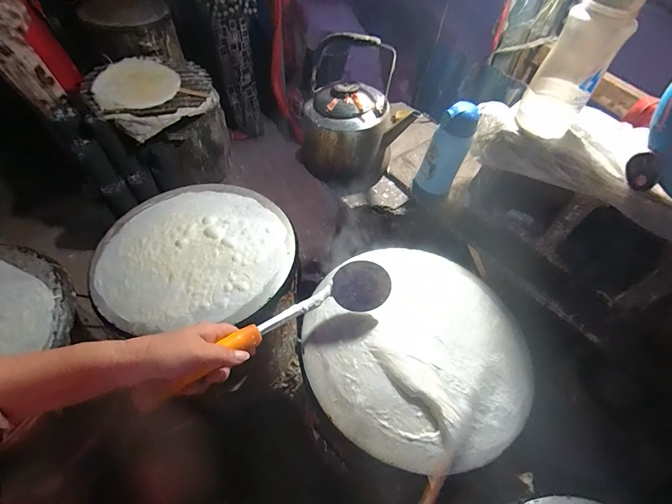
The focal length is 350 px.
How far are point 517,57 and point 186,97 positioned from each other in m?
1.23

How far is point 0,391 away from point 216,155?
61.37 inches

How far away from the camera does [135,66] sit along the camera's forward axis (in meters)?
1.48

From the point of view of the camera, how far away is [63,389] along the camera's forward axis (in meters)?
0.32

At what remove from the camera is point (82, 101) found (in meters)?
1.39

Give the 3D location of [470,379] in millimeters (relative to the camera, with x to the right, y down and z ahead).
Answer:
(206, 195, 533)

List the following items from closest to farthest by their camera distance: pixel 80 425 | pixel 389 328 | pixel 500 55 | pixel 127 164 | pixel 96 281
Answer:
pixel 389 328
pixel 96 281
pixel 80 425
pixel 500 55
pixel 127 164

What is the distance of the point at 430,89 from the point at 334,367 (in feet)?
3.16

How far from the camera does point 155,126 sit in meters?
1.40

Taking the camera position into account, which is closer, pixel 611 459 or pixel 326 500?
pixel 611 459

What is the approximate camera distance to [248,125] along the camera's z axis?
2269mm

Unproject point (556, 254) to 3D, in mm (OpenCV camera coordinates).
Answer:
(422, 4, 668)

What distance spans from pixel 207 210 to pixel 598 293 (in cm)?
79.2

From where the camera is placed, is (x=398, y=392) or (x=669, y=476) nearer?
(x=398, y=392)

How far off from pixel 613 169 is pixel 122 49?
192.8 cm

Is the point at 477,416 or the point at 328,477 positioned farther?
the point at 328,477

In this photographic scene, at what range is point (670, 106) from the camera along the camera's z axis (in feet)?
1.49

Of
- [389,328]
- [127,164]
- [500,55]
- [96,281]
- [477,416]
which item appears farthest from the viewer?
[127,164]

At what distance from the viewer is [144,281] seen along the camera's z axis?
642mm

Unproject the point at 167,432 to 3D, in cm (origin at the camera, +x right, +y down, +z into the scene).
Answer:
(-38.2, 40.8, 78.9)

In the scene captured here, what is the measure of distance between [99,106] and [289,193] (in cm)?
87.0

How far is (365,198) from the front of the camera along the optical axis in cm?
80.5

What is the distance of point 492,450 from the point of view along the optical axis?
48.3 cm
